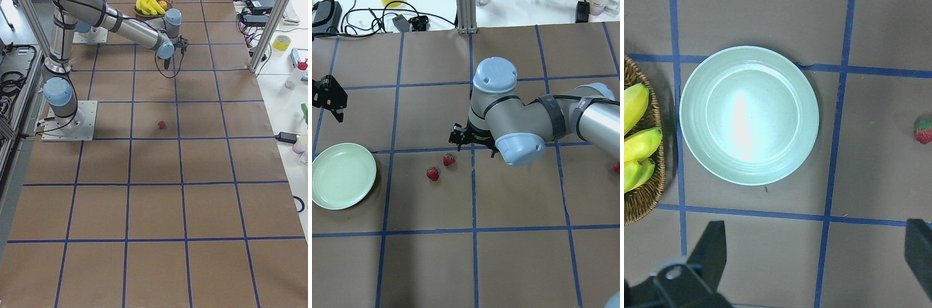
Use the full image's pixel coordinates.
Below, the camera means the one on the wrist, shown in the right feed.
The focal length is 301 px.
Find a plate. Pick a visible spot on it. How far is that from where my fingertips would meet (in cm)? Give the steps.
Where the fingertips would meet: pixel (815, 225), depth: about 15.9 cm
Plate: pixel (749, 115), depth: about 44.1 cm
Ahead = object depth - fingertip depth = 44.1 - 15.9 = 28.2 cm
Right of the fingertips: about -7.6 cm
Down from the fingertips: about -9.3 cm
Straight-line distance = sqrt(ahead^2 + right^2 + down^2) = sqrt(28.2^2 + (-7.6)^2 + (-9.3)^2) = 30.7 cm
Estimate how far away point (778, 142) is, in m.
0.450
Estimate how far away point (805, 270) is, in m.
0.528
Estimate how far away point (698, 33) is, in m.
0.416
